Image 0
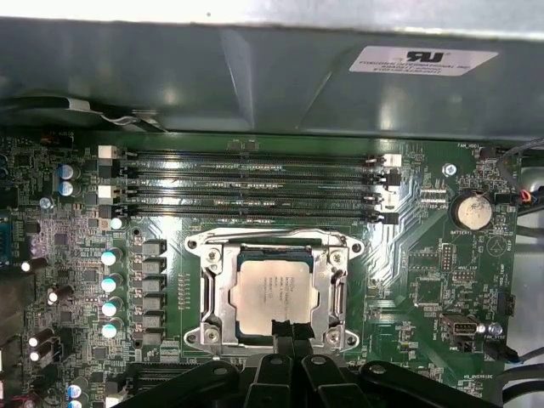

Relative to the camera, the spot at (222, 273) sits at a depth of 7.5 inches.
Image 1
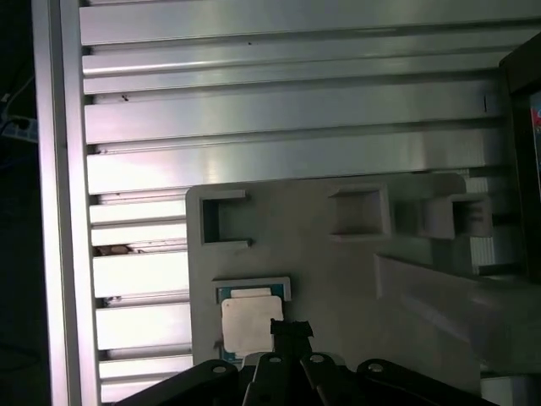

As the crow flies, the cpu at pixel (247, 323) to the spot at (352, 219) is 4.3 inches.
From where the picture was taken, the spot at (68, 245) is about 10.1 inches away.
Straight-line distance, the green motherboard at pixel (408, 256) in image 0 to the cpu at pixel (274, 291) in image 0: 3.3 inches.
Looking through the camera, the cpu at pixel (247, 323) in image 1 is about 9.3 inches away.
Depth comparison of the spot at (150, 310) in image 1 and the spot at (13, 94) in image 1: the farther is the spot at (13, 94) in image 1.
